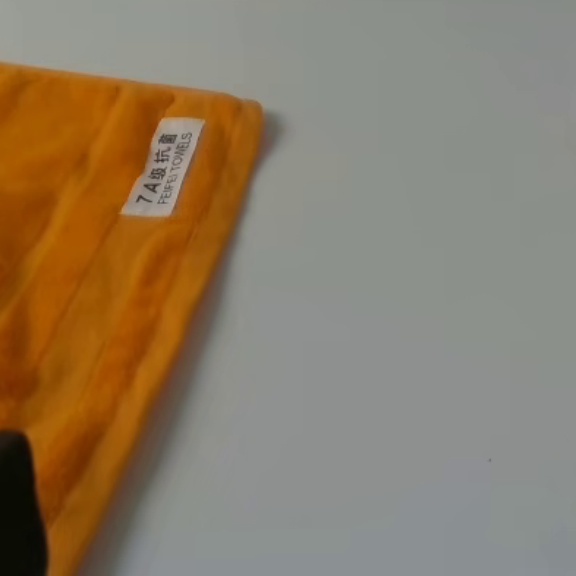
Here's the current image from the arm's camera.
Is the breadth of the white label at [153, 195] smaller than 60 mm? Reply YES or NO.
YES
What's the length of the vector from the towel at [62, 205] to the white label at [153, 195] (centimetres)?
4.9
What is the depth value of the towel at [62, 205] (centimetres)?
48.5
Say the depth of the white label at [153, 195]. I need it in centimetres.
48.7
